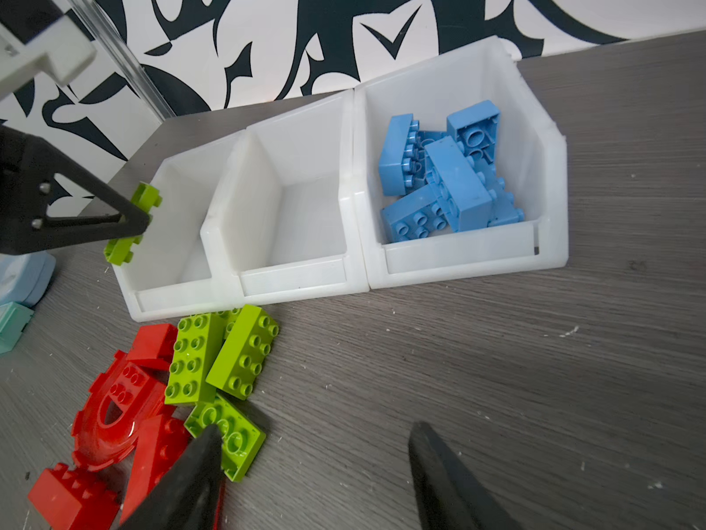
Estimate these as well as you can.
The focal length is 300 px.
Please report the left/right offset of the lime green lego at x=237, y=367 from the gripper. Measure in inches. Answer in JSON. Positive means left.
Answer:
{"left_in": 2.3}
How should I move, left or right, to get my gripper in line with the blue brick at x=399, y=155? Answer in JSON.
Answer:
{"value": "right"}
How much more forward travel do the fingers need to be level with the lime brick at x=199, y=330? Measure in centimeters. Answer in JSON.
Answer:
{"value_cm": 13.3}
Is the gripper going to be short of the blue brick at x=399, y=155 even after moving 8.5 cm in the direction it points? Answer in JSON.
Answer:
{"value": true}
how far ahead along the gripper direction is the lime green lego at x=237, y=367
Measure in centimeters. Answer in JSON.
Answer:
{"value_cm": 10.8}
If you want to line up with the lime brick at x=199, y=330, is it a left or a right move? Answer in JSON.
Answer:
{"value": "left"}
